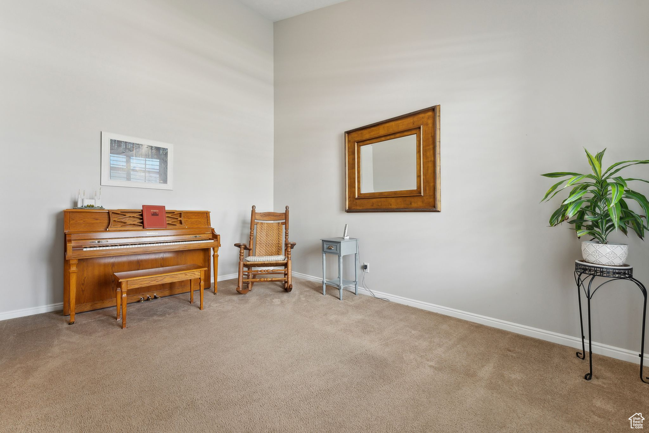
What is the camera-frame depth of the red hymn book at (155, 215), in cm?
324.4
